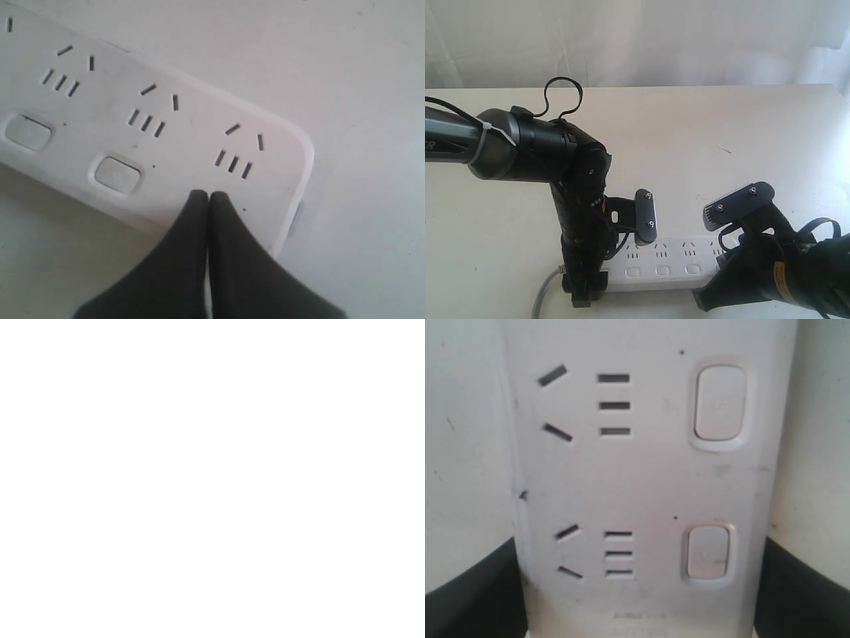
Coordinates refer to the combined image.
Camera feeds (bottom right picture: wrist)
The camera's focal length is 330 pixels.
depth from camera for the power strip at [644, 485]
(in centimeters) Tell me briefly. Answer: 7.2 cm.
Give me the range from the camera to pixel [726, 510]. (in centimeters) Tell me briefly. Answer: Approximately 7.4 cm.
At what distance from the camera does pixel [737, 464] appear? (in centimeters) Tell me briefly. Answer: Roughly 7.0 cm from the viewpoint.
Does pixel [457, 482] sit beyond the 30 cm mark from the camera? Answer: No
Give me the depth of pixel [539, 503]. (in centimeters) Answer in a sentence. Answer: I'd say 7.5 cm.
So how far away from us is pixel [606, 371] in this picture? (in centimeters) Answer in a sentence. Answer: It's roughly 6.4 cm from the lens.
